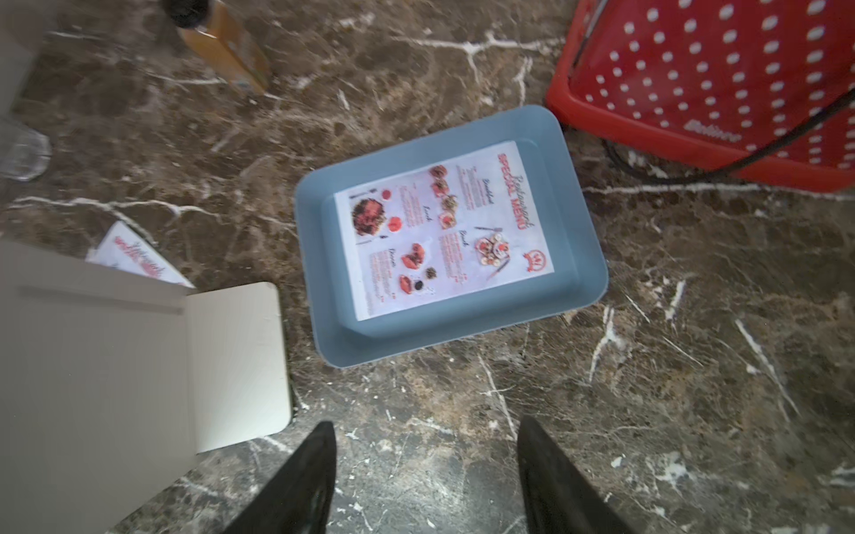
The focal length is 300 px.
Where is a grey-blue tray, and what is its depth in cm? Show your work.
Location: (323, 277)
Edge pixels: (304, 275), (584, 198)
Span in the image = √((584 − 304)² + (275 − 198)²) = 290 px
Real span ≈ 27.3 cm
Depth = focal length × real span / span in the image = 300 × 27.3 / 290 = 28.2 cm
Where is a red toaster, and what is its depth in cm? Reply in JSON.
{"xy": [717, 78], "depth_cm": 21.5}
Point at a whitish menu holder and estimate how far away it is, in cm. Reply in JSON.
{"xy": [93, 361], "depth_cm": 20.2}
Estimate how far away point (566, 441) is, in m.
0.280
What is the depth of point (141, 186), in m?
0.375
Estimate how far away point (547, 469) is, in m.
0.073
